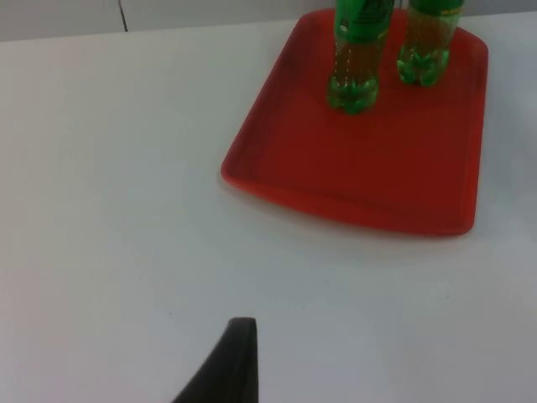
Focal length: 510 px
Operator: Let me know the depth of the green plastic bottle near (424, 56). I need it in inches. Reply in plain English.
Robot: The green plastic bottle near (424, 56) lies at roughly 24.3 inches from the camera.
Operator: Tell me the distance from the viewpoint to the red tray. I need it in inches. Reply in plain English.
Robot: The estimated depth of the red tray from the camera is 21.9 inches.
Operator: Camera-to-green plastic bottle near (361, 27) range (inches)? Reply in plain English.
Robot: In this image, the depth of the green plastic bottle near (361, 27) is roughly 20.3 inches.
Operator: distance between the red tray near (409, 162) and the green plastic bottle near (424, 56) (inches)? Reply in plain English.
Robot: A string stretched from the red tray near (409, 162) to the green plastic bottle near (424, 56) would measure 5.9 inches.
